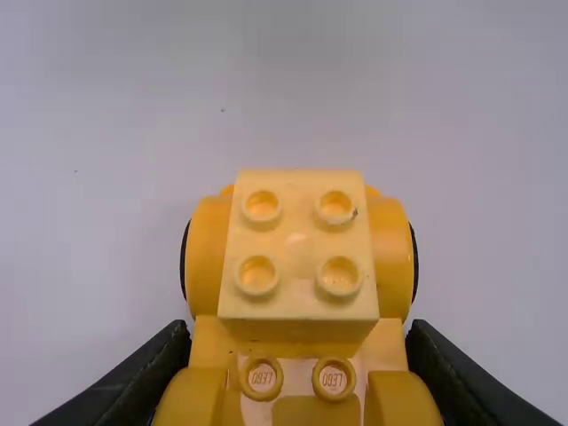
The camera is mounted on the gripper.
Question: I'd like to know the distance between the pale yellow four-stud block at 299,244 and point 485,21.
(a) 8.9 centimeters
(b) 18.0 centimeters
Answer: (b)

Question: I'd like to know the distance between point 25,15 and point 114,318.
(a) 18.7 centimeters
(b) 27.8 centimeters
Answer: (a)

Question: I'd like to know the distance between point 477,66 and point 216,370.
(a) 10.6 centimeters
(b) 17.1 centimeters
Answer: (b)

Question: I'd like to know the distance between point 277,332 and point 258,325. (in cm)
Answer: 0.5 centimeters

Question: Find the depth of the pale yellow four-stud block at 299,244.
(a) 3.4 centimeters
(b) 7.5 centimeters
Answer: (b)

Question: Which is further off, point 258,325 or point 114,318?
(a) point 114,318
(b) point 258,325
Answer: (a)

Question: Report the depth value at point 477,66.
(a) 7.7 centimeters
(b) 16.2 centimeters
(c) 34.1 centimeters
(d) 3.7 centimeters
Answer: (b)

